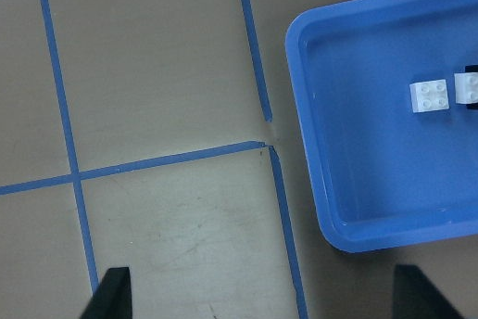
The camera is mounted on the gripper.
- the block located at 429,94 along-axis offset from the fingertips (centimeters): 30.8
- hand lateral shift for the block located at 429,94 (centimeters): right by 20.1
